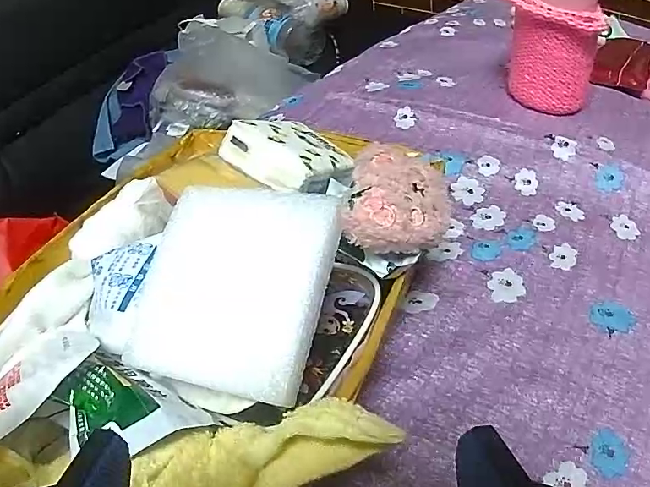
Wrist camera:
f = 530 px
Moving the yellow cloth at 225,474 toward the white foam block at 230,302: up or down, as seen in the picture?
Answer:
up
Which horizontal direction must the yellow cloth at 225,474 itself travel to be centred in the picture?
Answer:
right
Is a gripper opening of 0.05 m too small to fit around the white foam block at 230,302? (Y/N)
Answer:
Y
